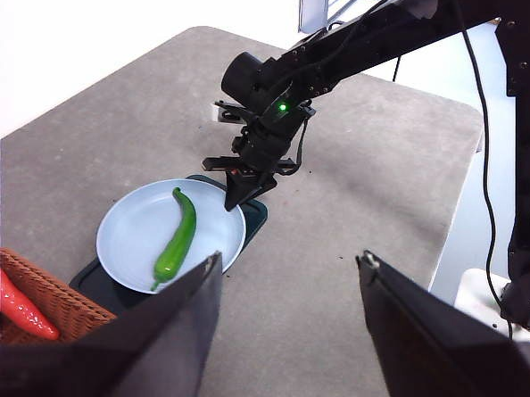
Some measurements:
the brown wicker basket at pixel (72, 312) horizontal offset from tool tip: Left: 25.1 centimeters.
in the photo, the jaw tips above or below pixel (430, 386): Above.
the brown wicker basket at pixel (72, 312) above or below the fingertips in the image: Below.
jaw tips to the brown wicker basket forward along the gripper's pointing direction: 27.0 centimeters.
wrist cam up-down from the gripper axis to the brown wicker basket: Down: 23.0 centimeters.
